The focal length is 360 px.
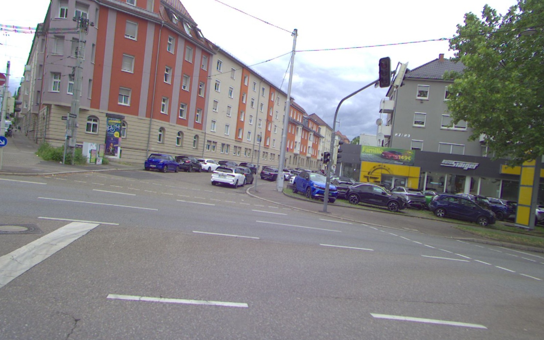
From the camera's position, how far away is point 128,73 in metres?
37.3

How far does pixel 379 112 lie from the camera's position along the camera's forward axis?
140 ft

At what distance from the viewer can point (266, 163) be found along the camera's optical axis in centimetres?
6897

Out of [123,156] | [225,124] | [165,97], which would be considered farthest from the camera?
[225,124]

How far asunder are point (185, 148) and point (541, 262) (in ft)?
125

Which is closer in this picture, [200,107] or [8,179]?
[8,179]

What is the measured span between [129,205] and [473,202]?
2202cm

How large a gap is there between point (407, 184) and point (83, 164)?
91.4ft

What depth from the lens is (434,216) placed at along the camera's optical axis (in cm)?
2498

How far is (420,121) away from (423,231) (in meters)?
24.2

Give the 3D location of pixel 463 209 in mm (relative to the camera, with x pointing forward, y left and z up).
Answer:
(24060, -12686, -2566)

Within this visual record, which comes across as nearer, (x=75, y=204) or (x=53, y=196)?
(x=75, y=204)

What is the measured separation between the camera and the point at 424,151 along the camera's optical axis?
125 ft

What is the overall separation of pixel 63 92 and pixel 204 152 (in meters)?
18.7

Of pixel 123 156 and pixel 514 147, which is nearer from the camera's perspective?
pixel 514 147

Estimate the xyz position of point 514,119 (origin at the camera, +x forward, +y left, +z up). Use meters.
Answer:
(19.55, -13.00, 2.59)

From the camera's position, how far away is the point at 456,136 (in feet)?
123

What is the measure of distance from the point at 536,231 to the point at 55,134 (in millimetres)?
40023

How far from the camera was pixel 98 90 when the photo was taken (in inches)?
1410

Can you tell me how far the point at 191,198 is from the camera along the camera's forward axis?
51.0ft

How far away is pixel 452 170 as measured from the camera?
3383cm

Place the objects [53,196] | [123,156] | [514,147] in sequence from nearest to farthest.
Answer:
[53,196] < [514,147] < [123,156]

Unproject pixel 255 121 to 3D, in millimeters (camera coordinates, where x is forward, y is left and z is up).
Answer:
(62814, 2858, 8059)
